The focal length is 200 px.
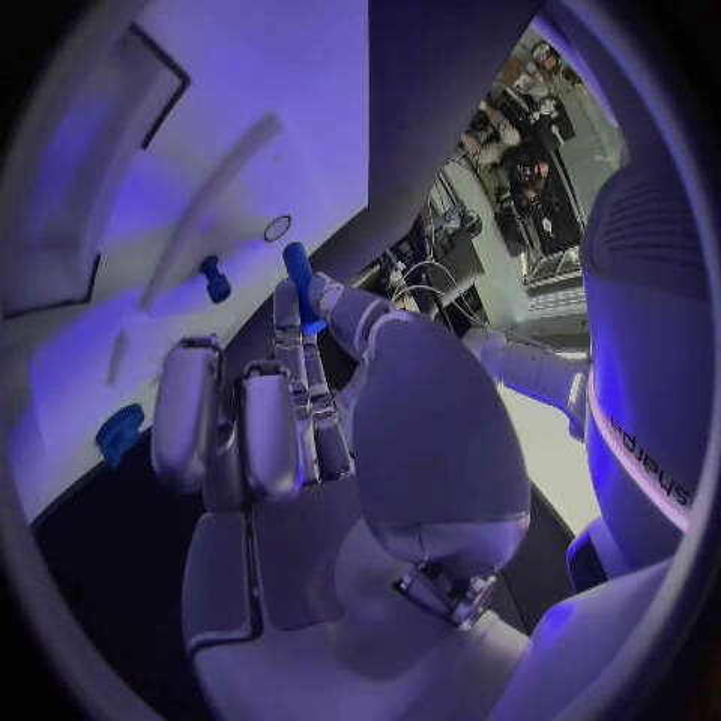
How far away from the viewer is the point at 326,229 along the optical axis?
190 millimetres

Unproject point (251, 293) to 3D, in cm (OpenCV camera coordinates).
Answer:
(-10.3, -5.4, 18.3)

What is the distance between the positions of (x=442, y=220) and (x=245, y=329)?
5.031 ft

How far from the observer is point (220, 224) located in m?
0.081

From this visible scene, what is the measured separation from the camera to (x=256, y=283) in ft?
0.565

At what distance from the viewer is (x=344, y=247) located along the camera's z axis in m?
0.284

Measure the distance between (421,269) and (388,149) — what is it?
1.896ft

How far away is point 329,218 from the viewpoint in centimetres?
17.5

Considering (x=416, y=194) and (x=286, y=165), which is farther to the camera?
(x=416, y=194)

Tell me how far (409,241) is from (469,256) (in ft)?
3.405

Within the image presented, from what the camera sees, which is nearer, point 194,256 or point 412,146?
point 194,256

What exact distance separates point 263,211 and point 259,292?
0.346ft

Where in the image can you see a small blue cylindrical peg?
(299, 278)

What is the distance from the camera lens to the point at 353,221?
225 millimetres

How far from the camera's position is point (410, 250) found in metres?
0.660

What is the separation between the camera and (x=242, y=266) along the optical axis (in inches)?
5.15

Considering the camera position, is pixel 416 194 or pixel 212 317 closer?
pixel 212 317

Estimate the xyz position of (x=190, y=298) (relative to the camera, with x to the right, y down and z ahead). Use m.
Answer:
(-0.111, -0.034, 0.107)
